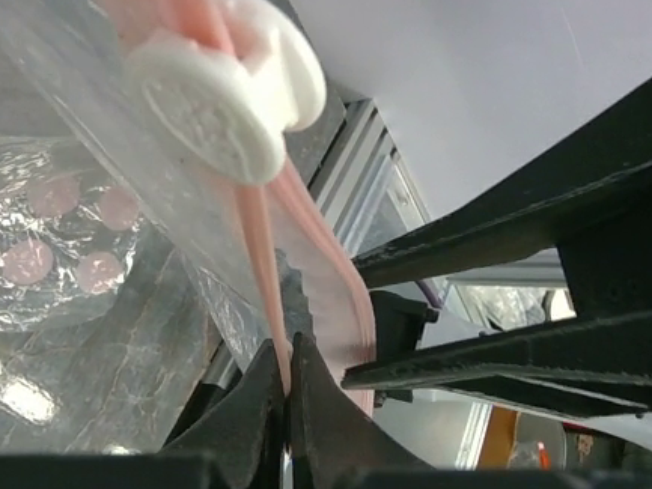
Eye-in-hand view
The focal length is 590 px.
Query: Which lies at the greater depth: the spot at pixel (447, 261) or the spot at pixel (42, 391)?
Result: The spot at pixel (42, 391)
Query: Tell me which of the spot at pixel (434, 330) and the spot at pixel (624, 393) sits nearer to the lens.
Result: The spot at pixel (624, 393)
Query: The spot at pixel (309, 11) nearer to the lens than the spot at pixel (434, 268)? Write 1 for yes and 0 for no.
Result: 0
